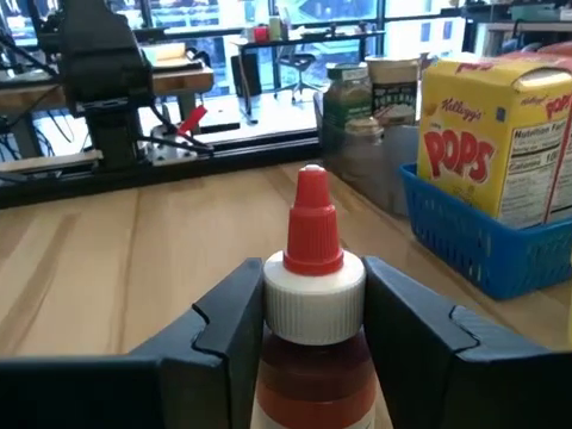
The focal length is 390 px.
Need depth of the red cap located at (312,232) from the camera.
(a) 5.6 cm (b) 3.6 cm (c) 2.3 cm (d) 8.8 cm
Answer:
d
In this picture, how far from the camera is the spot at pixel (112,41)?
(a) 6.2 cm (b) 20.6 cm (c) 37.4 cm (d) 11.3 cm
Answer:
c
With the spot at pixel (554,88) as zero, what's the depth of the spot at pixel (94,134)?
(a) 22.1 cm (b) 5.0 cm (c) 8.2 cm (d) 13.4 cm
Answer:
a
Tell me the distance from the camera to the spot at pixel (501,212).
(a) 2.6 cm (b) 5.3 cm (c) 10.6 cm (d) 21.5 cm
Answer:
d
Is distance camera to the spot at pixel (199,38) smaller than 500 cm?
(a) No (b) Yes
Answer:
b
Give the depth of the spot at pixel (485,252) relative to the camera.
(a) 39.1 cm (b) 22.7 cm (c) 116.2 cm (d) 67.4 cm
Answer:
b
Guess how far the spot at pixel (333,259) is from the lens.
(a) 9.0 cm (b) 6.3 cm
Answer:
a
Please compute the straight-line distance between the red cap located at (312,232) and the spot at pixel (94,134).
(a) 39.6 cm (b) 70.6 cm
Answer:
a
